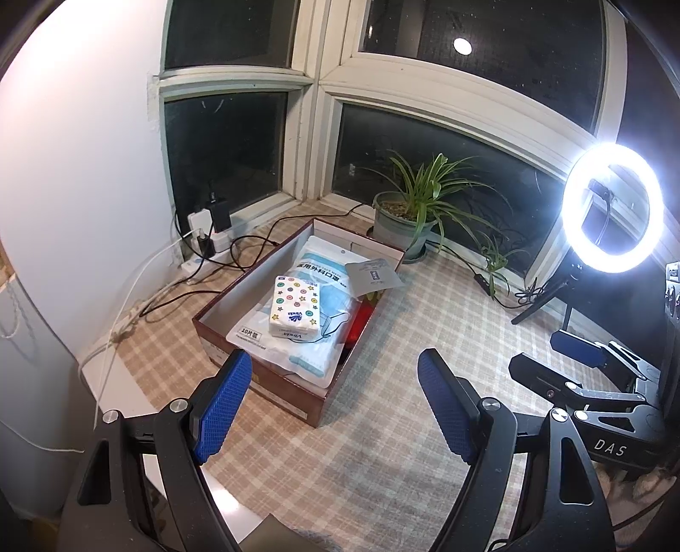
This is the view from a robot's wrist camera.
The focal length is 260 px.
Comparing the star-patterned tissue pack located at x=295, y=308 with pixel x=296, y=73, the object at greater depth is pixel x=296, y=73.
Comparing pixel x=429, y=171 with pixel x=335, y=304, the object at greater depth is pixel x=429, y=171.
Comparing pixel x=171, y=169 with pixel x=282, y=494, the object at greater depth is pixel x=171, y=169.
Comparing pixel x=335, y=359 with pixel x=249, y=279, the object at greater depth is pixel x=249, y=279.
